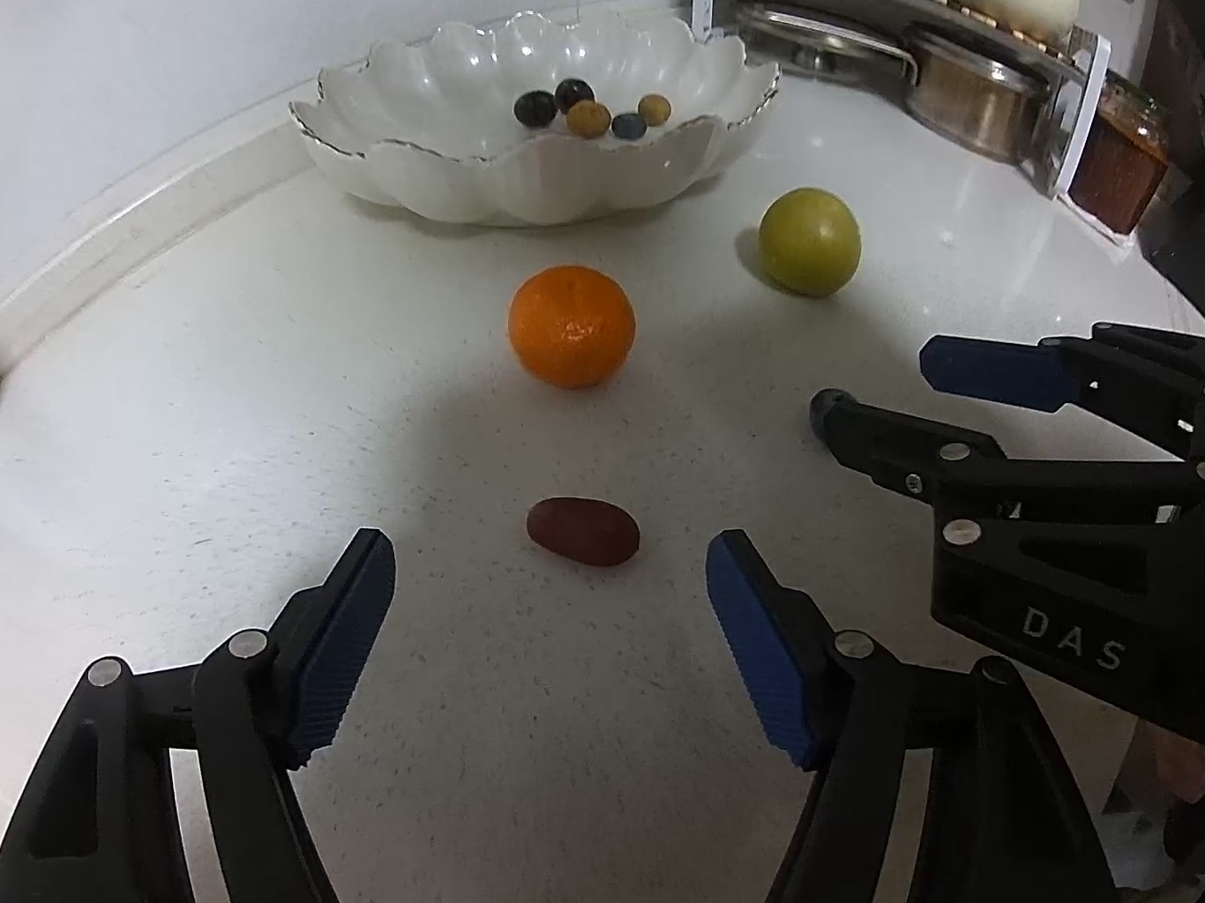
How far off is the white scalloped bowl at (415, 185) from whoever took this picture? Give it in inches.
Estimated at 8.5 in.
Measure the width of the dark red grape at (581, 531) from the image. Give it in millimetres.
It's about 19 mm across.
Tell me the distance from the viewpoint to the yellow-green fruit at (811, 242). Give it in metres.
Roughly 0.202 m.
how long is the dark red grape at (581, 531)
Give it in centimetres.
Best guess, 3.4 cm.
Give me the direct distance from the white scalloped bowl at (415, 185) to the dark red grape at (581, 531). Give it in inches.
About 6.3 in, straight-line.
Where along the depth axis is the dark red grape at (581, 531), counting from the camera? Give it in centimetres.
That's 15.0 cm.
